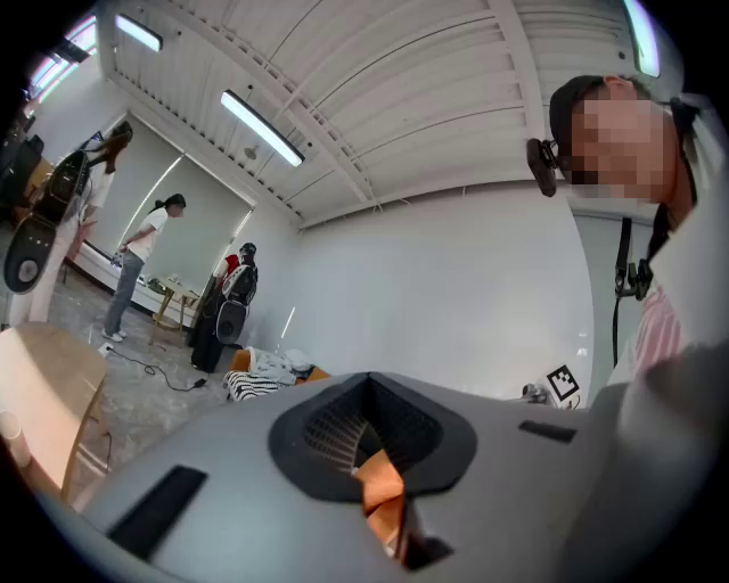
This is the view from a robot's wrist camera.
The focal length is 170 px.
### What is the distance between the spot at pixel (232, 306) and the spot at pixel (420, 180), measured point to point? [meters] Just the number.
2.47

### What's the depth to the spot at pixel (423, 183)? [meters] Just the number.
1.71

### Which is nearer to us in this shot, the spot at pixel (412, 206) or the spot at pixel (390, 289)?
spot at pixel (390, 289)

### camera to the spot at pixel (427, 363) distance pls
[meters] Just the number.
1.05

